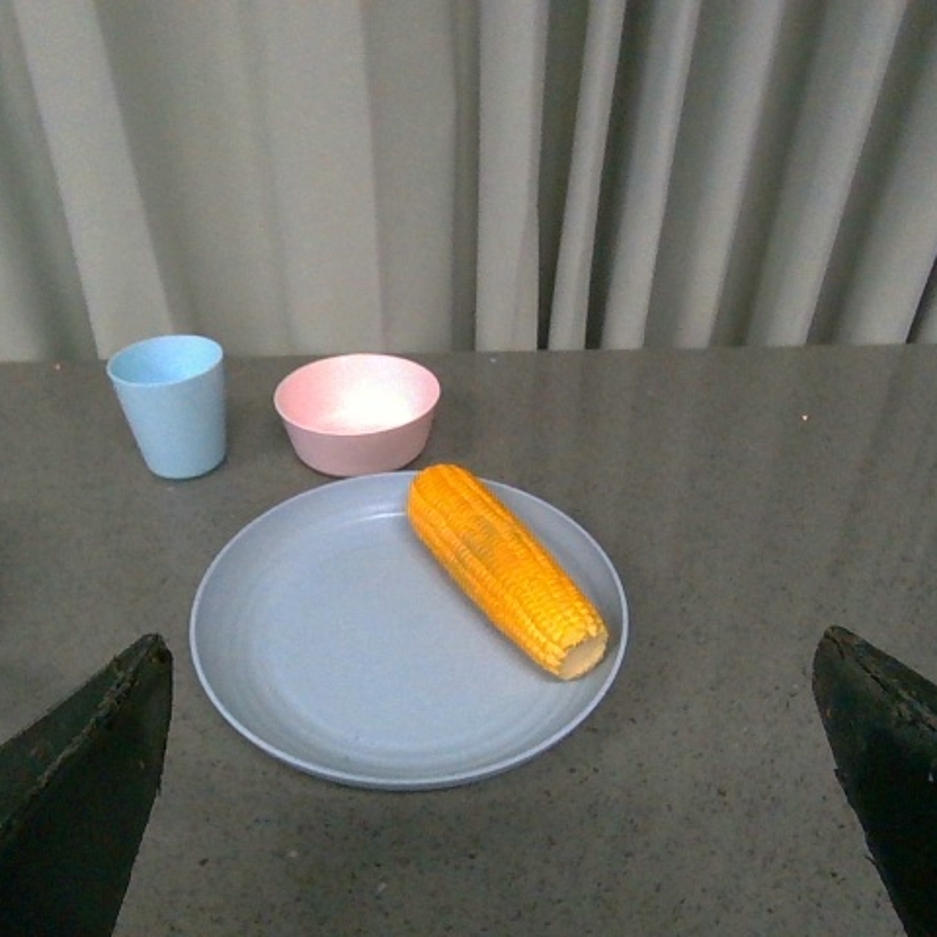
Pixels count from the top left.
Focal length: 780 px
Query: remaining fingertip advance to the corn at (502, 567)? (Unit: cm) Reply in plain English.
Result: Something like 25 cm.
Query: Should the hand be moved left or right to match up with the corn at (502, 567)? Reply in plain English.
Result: Right, judging by the image.
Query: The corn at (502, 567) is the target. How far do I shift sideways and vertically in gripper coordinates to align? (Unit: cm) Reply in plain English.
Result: It's 3 cm to the right and 17 cm down.
